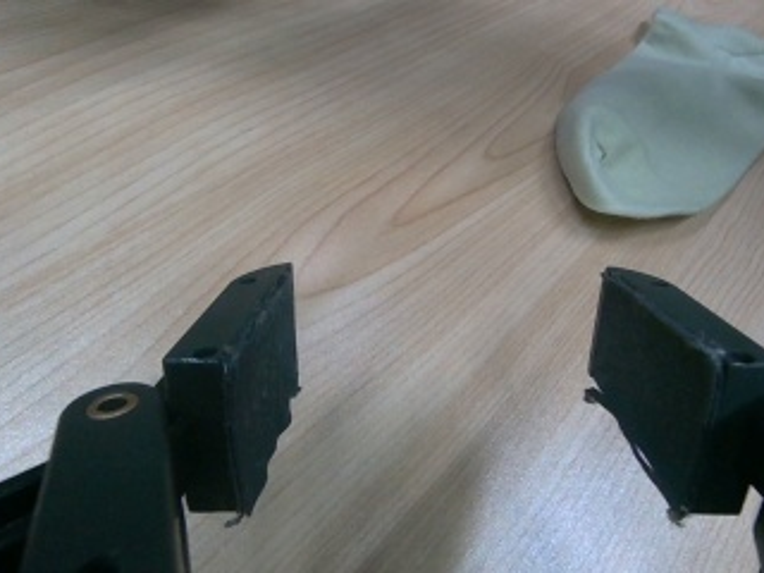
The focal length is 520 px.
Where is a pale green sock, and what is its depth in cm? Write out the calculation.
Pixel: (688, 113)
Edge pixels: (617, 62), (735, 185)
Size in pixels = sqrt((735 - 617)^2 + (185 - 62)^2) = 170 px
Physical size: about 7.7 cm
Depth = focal length * physical size / size in pixels = 520 * 7.7 / 170 = 23.6 cm
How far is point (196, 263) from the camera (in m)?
0.136
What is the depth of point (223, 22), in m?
0.198
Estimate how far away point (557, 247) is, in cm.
16.6
